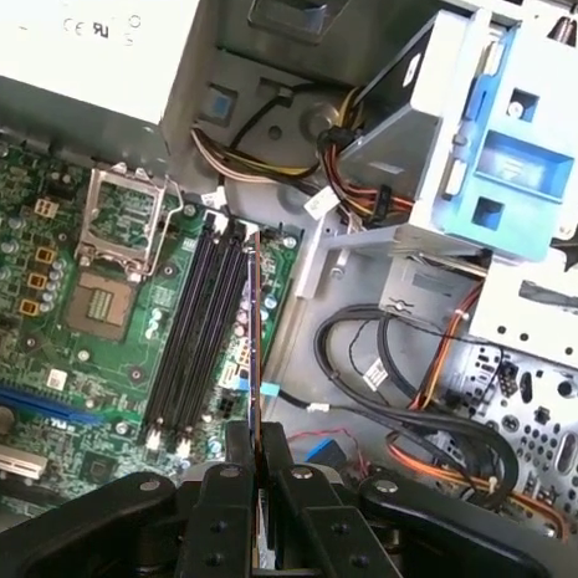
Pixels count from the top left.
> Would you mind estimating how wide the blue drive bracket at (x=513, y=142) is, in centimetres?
about 4.4 centimetres
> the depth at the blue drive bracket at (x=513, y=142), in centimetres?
about 18.8 centimetres
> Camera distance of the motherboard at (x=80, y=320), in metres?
about 0.332 metres
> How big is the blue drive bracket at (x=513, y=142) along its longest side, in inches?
about 3.2 inches
